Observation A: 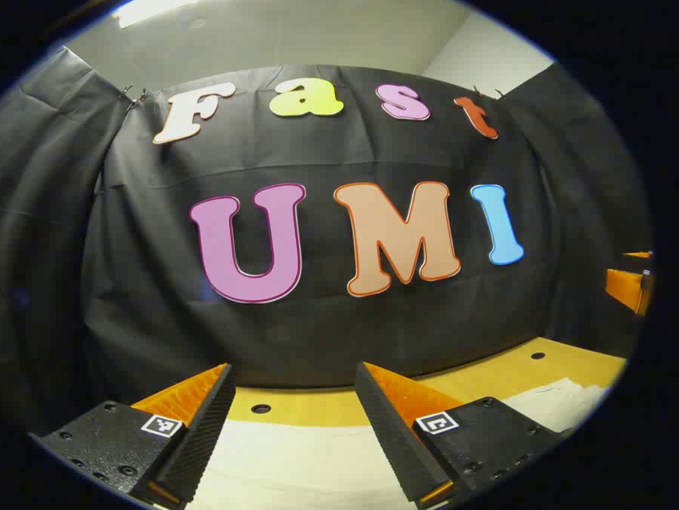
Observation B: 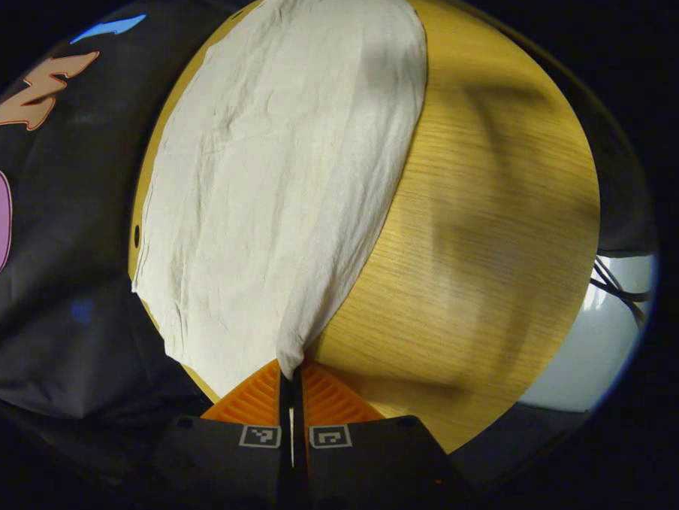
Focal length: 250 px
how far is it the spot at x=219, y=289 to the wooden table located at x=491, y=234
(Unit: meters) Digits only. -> 0.188
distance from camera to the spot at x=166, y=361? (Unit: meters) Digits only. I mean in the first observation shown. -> 0.450
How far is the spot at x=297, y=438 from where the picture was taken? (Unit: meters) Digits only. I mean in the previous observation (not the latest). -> 0.349
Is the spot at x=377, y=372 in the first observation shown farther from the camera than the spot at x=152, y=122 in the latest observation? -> No.
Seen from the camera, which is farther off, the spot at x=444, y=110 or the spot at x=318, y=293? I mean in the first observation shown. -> spot at x=444, y=110
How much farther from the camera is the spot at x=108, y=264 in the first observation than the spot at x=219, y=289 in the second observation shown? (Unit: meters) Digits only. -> 0.259
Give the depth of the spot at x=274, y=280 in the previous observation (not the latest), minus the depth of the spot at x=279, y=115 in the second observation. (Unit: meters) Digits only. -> 0.353
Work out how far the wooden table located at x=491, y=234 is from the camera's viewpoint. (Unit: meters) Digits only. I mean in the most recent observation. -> 0.081
